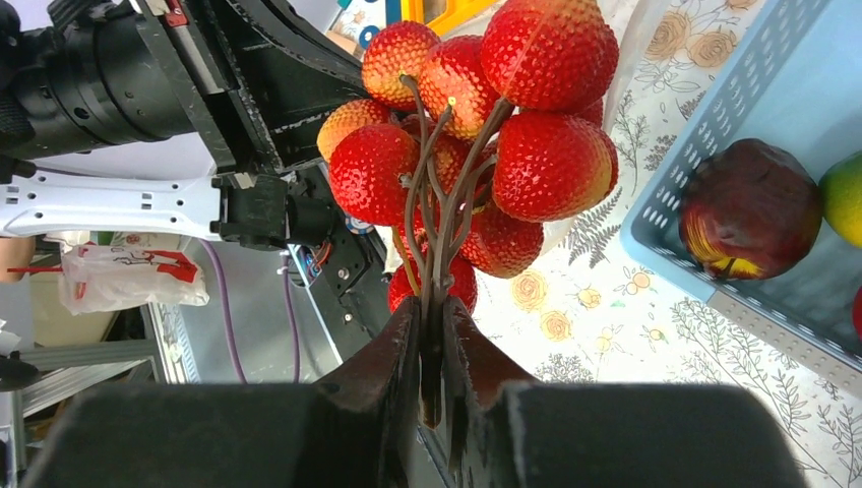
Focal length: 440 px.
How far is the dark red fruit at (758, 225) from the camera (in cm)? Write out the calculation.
Actual size ~ 8.2 cm
Endpoints: (704, 161), (793, 266)
Apparent size = sqrt((793 - 704)**2 + (266 - 161)**2) = 138 px
Depth = focal length * actual size / apparent size = 440 * 8.2 / 138 = 26.1 cm
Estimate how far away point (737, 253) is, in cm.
25.6
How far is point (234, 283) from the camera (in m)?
0.73
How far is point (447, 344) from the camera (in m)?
0.10
